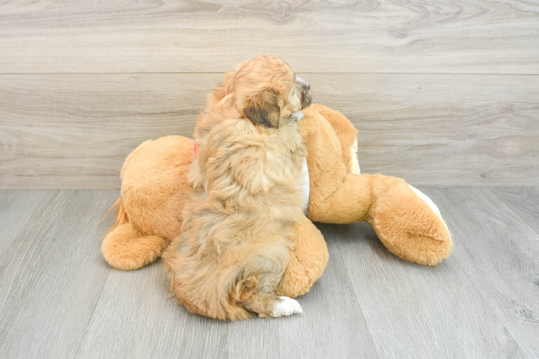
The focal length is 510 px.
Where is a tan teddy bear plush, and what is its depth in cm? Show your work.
Location: (325, 203)
Edges: (119, 200), (435, 206)
Size in the image = sqrt((435 - 119)^2 + (206 - 200)^2) = 316 px
Actual size ≈ 37.0 cm
Distance = focal length * actual size / size in the image = 510 * 37.0 / 316 = 59.7 cm
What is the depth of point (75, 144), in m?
0.74
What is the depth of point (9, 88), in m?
0.70
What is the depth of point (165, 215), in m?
0.60
